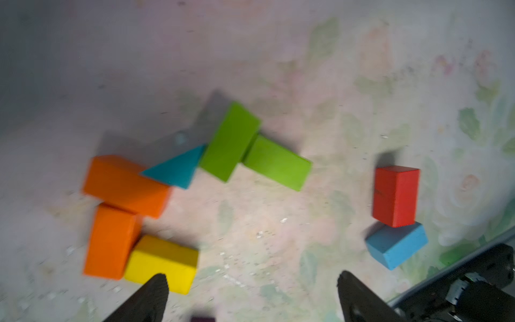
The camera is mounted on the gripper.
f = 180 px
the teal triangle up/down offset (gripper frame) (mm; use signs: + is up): 18
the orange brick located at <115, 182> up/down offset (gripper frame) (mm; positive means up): 16
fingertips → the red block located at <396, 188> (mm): 181
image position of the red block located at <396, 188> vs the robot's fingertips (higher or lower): higher
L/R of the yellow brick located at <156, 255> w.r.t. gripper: left
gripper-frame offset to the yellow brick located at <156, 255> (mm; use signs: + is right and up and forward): (-85, -48, 47)
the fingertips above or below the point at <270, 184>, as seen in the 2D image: below
